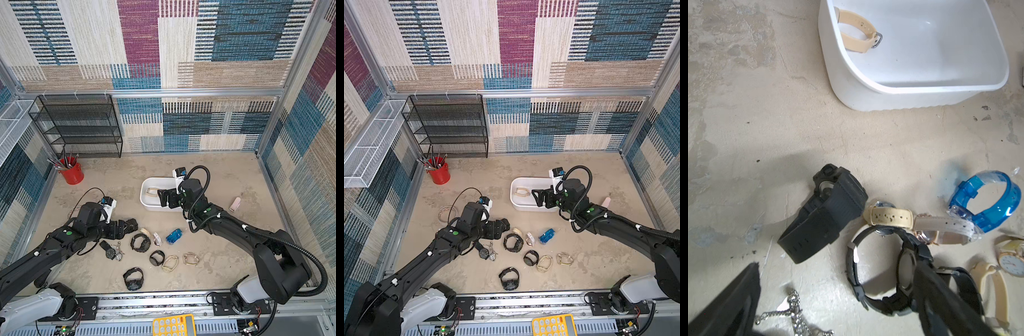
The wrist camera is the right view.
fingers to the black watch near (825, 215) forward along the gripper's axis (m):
0.036
